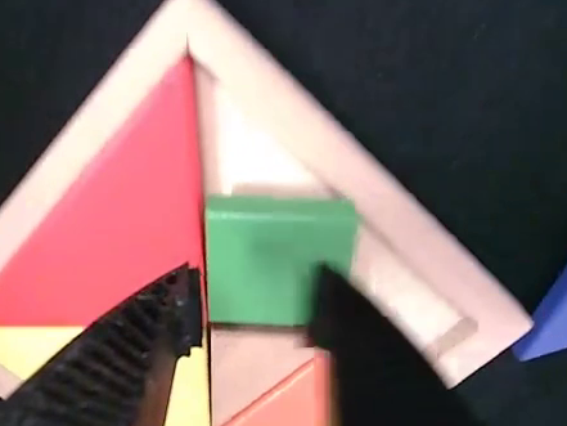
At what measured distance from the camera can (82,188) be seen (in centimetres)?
14.9

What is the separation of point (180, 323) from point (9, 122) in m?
0.07

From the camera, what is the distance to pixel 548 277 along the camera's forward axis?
169 mm

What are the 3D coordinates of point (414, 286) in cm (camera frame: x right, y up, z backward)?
(3.7, -2.1, -16.8)

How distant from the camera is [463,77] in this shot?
0.15 meters

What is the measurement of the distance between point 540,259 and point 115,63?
4.91 inches

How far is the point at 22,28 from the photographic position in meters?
0.14

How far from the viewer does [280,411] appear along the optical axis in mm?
177

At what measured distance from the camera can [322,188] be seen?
0.510 feet

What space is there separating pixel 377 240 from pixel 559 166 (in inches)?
1.96

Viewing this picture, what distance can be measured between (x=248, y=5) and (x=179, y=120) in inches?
1.24

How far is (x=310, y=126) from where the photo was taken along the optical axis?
5.78 inches

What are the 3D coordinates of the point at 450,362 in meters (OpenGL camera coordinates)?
(0.047, -0.042, -0.171)

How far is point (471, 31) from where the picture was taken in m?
0.14

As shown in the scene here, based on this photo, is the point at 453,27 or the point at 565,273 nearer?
the point at 453,27

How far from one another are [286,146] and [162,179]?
0.03 metres

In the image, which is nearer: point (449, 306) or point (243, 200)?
point (243, 200)

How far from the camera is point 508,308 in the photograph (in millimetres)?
165

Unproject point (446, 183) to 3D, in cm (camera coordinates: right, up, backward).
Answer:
(4.3, 0.8, -15.7)

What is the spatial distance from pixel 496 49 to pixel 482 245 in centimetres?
5.2

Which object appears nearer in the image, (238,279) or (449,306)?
(238,279)
